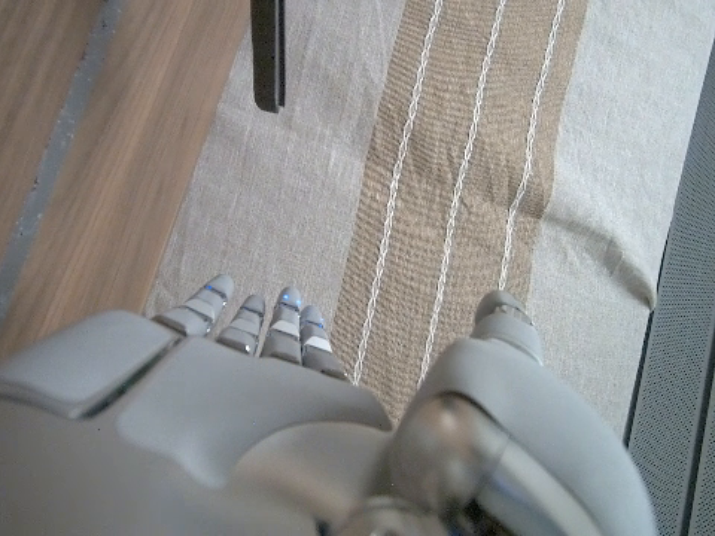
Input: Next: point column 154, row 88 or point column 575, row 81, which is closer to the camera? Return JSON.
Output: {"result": "point column 154, row 88"}
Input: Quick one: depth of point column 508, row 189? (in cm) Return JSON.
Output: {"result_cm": 58.4}
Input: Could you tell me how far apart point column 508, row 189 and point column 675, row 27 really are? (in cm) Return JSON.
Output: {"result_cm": 48.1}
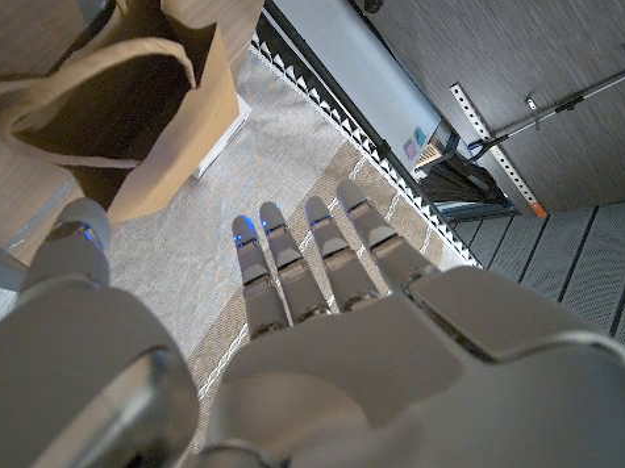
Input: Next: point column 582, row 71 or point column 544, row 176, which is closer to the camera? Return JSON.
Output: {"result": "point column 582, row 71"}
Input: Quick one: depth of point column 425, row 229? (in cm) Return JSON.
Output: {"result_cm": 69.0}
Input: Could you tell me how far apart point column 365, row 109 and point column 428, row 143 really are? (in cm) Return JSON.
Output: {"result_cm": 40.6}
